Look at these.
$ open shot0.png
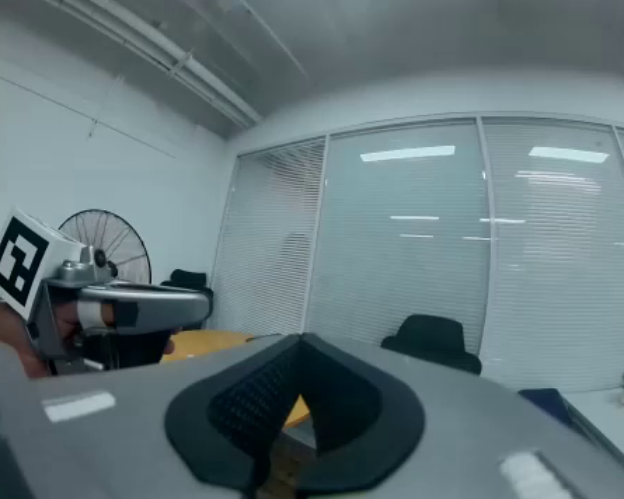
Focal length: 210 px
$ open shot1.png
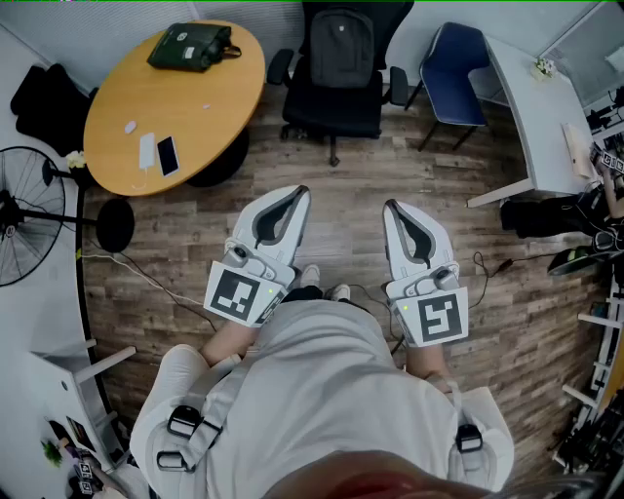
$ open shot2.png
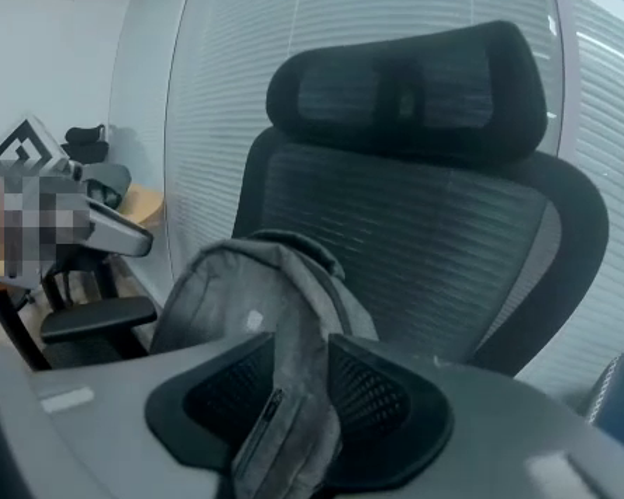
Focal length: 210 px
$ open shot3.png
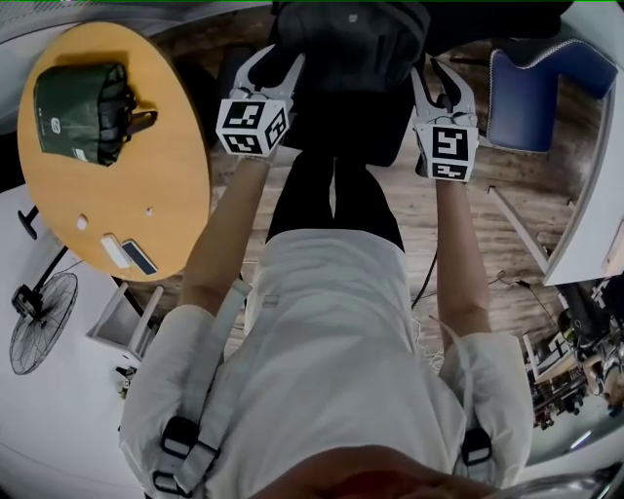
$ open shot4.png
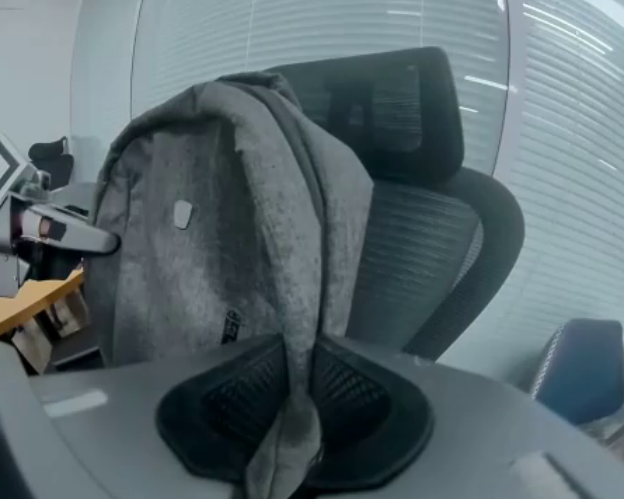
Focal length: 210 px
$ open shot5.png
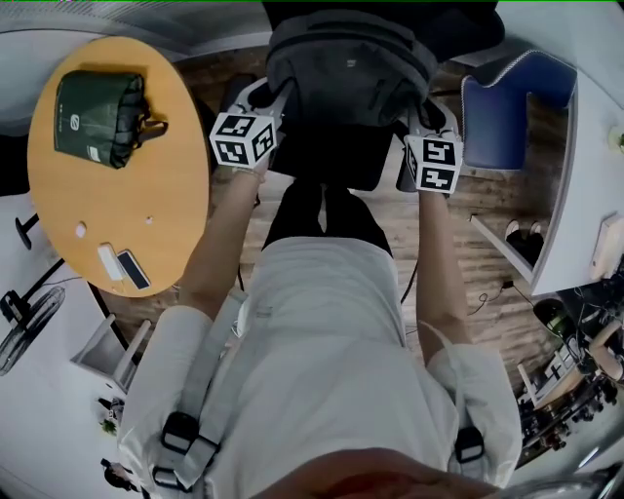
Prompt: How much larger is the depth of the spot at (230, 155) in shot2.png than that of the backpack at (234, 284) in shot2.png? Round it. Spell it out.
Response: Twenty-three centimetres.

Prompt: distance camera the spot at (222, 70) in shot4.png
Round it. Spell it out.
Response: Thirty-nine centimetres.

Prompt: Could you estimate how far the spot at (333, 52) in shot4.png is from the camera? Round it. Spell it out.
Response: Thirty-one centimetres.

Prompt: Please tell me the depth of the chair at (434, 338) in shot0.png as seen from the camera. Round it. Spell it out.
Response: Ninety-seven centimetres.

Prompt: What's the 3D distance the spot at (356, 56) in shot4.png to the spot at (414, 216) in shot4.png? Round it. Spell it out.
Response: Twenty-six centimetres.

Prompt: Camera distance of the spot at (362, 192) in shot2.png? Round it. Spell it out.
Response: Thirty-one centimetres.

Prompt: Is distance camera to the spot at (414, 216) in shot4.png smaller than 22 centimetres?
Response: No.

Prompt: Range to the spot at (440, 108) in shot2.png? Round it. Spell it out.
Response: Nineteen centimetres.

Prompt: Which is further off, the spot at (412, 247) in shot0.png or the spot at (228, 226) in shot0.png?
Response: The spot at (228, 226) in shot0.png.

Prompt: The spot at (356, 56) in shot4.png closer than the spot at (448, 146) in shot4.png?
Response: No.

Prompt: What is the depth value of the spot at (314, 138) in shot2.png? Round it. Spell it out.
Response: Thirty-one centimetres.

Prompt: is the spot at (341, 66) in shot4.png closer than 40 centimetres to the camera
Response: Yes.

